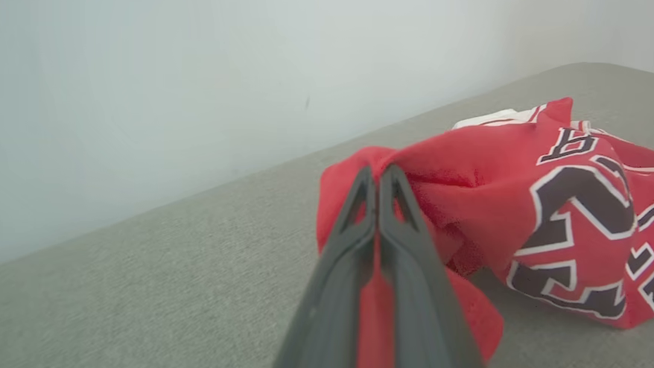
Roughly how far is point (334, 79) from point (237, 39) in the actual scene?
14.6 centimeters
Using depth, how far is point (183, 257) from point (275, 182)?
11.2 centimeters
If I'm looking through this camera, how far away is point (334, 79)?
53.2 centimeters
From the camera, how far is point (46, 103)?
41.2 centimeters
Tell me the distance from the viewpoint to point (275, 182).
36.1 centimeters
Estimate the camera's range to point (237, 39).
45.8 centimeters
